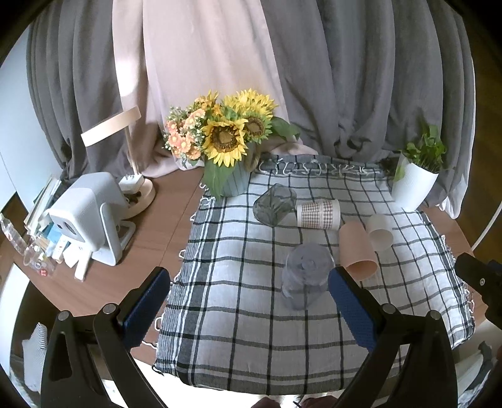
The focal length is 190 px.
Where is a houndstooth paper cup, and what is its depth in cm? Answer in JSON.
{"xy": [321, 214], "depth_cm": 38.5}
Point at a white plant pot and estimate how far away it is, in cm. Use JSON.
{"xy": [410, 190], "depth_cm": 40.4}
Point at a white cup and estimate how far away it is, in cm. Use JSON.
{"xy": [379, 225], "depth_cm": 33.7}
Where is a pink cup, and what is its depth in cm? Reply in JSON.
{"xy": [358, 257], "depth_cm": 28.5}
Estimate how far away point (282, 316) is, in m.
0.287
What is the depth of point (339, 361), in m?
0.213
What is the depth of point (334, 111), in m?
0.455
